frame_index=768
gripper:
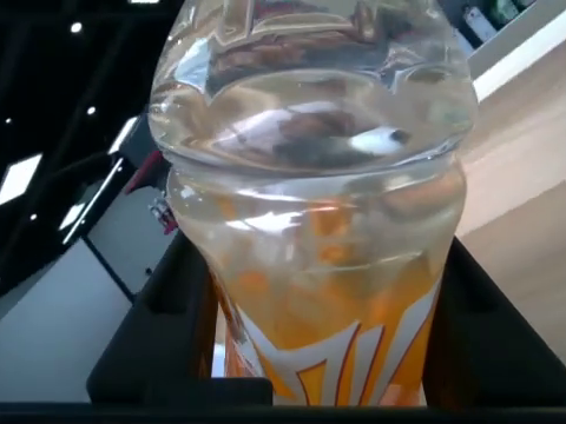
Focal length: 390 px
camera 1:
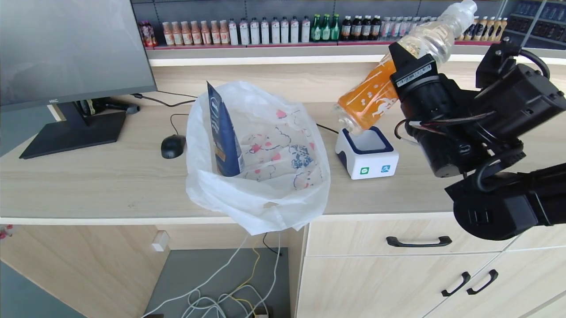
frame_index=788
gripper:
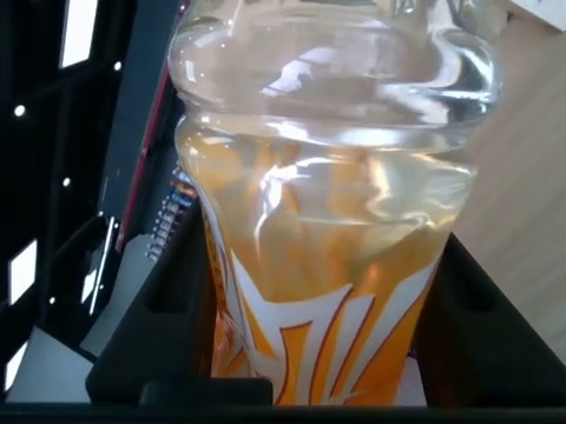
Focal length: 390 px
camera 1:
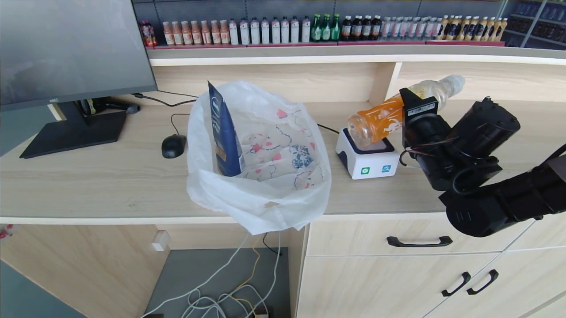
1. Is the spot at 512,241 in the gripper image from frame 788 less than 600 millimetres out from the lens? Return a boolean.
true
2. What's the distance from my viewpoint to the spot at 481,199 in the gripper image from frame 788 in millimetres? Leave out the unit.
299
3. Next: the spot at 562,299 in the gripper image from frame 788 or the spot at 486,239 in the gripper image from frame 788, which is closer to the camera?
spot at 562,299 in the gripper image from frame 788
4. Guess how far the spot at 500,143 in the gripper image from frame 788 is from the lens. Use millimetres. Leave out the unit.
308
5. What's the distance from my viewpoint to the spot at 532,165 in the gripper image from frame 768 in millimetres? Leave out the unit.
448
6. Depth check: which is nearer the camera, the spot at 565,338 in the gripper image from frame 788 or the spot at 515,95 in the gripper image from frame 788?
spot at 565,338 in the gripper image from frame 788
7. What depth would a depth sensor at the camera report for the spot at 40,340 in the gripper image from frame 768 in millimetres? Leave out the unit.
751
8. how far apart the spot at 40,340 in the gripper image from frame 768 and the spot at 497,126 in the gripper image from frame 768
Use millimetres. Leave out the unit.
861
